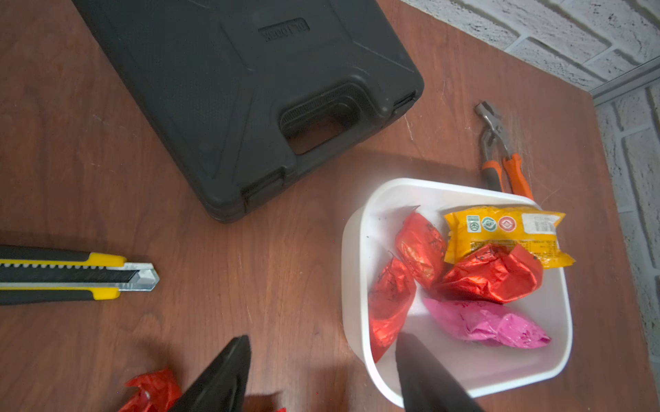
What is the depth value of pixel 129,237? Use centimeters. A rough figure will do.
Approximately 18 centimeters.
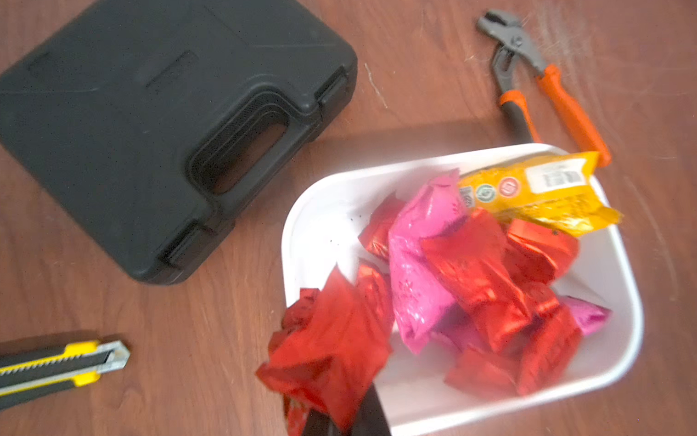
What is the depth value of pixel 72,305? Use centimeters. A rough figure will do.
Approximately 26 centimeters.
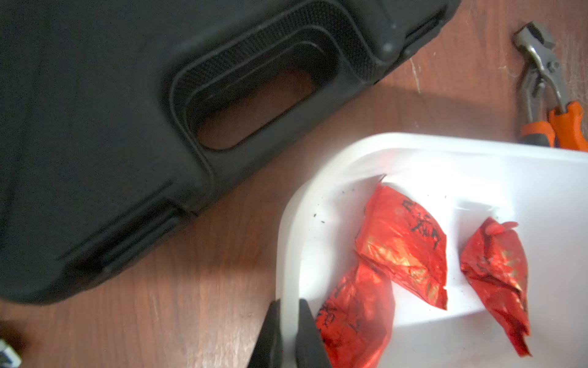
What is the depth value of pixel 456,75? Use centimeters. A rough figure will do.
Approximately 19 centimeters.
